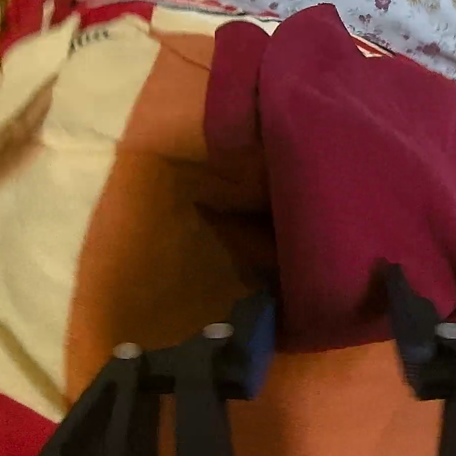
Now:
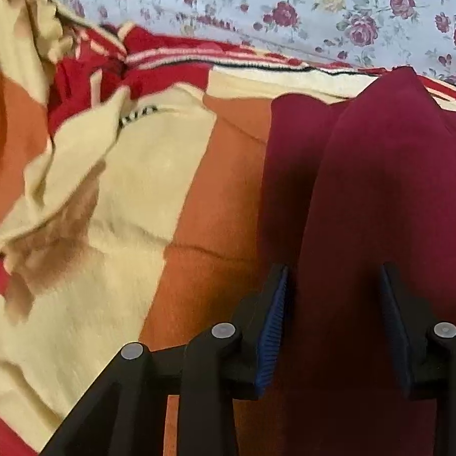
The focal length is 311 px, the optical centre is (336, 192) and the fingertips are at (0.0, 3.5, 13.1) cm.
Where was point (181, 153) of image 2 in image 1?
[128, 71]
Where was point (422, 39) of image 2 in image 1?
out of view
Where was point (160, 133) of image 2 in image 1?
[109, 54]
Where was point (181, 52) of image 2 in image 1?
out of view
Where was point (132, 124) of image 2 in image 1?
[83, 47]
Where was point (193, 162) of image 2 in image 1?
[140, 78]
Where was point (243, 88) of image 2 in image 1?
[185, 24]
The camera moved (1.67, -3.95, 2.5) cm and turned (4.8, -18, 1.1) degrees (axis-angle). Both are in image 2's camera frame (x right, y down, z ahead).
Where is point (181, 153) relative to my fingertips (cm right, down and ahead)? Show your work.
In image 1: (128, 71)
Lens distortion: too large to triangulate
Depth by eye ≈ 18.2 cm
Right of the camera ≈ -10.0 cm
Down from the camera ≈ -2.5 cm
From the fingertips = (right, down, depth) - fingertips = (-10.0, -2.5, 18.2) - (0.0, 3.5, 13.1) = (-10.0, -6.0, 5.1) cm
Between the fingers? no
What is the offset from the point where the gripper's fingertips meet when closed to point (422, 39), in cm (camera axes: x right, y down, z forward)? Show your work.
In image 1: out of view, so can't triangulate
Depth by eye ≈ 26.6 cm
Right of the camera ≈ 8.4 cm
Down from the camera ≈ -14.7 cm
From the fingertips = (right, down, depth) - fingertips = (8.4, -14.7, 26.6) - (0.0, 3.5, 13.1) = (8.4, -18.2, 13.5) cm
Between the fingers? no
